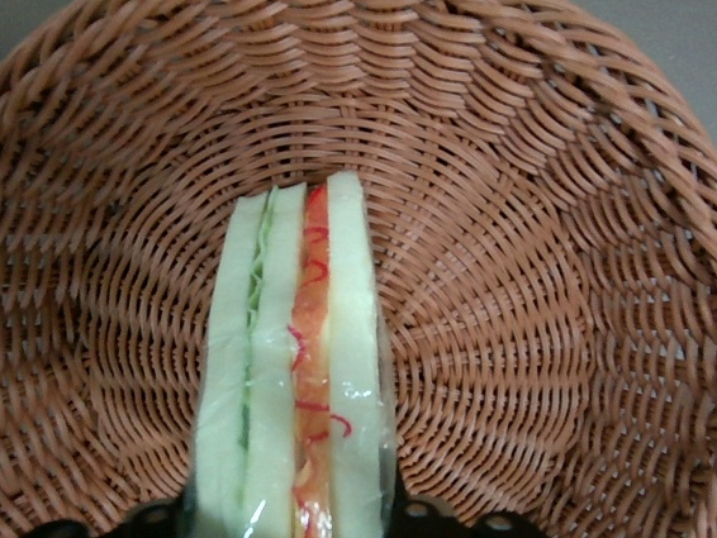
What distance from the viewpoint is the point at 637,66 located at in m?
0.142

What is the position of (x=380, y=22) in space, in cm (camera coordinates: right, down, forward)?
(0.7, -7.9, 15.8)

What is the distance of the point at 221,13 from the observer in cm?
15.2

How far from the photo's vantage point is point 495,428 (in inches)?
8.17

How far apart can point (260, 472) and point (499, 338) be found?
12.0 cm

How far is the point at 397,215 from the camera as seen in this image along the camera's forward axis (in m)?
0.198

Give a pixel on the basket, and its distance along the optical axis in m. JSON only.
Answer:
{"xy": [565, 289], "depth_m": 0.198}

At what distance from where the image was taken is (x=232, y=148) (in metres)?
0.194

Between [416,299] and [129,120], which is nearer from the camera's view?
[129,120]

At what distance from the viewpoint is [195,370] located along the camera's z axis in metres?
0.213

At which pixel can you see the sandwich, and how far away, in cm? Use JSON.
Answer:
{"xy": [293, 390], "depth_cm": 13.0}

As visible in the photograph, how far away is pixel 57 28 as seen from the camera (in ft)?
0.472

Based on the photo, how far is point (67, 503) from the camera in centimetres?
19.9

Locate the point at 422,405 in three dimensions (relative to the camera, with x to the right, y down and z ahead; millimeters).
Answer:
(28, 59, 211)

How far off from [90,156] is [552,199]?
172 millimetres

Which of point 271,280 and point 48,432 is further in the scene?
point 48,432

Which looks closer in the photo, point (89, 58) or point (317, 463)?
point (317, 463)

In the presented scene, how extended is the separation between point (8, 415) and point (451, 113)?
0.206 m

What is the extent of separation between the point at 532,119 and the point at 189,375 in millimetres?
172
